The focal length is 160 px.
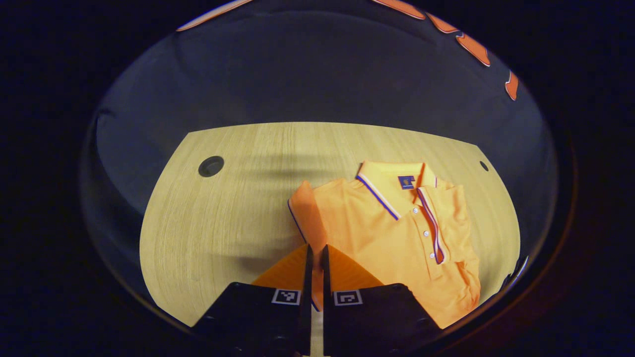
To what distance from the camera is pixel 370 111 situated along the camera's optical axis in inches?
12.60

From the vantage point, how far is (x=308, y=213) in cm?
16.2

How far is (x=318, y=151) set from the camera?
292mm

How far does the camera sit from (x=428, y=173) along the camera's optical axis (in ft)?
0.856

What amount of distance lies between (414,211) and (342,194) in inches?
5.01

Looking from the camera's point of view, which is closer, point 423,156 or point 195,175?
point 195,175

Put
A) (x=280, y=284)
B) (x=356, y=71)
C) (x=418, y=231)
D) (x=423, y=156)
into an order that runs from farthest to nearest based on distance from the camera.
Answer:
(x=423, y=156), (x=356, y=71), (x=418, y=231), (x=280, y=284)

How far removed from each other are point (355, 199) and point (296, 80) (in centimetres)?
26.9

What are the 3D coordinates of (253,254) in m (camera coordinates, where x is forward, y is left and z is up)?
(0.173, 0.081, -0.105)

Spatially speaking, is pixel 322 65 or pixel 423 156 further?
pixel 423 156

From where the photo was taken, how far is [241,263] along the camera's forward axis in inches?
6.38

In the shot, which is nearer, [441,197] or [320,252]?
[320,252]

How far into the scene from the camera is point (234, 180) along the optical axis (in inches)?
9.42

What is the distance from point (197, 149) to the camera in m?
0.281

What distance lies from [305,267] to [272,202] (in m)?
0.141

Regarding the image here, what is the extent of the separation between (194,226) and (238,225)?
0.260 feet

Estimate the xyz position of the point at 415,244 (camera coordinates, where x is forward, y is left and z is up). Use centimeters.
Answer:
(18.3, -14.5, -10.4)

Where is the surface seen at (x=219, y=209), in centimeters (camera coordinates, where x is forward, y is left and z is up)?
(20.5, 14.7, -4.8)

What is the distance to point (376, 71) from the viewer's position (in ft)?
0.724

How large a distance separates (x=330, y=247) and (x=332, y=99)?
309mm

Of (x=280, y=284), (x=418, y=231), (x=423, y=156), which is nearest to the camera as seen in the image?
(x=280, y=284)

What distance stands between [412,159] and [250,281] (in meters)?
0.385

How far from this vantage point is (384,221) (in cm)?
20.7
